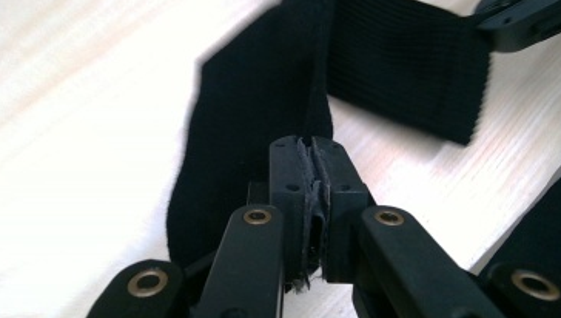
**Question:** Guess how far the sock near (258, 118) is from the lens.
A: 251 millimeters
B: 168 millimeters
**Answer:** B

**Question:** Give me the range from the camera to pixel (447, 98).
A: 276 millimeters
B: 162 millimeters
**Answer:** B

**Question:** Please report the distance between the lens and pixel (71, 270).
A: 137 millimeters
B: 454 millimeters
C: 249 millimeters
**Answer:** A

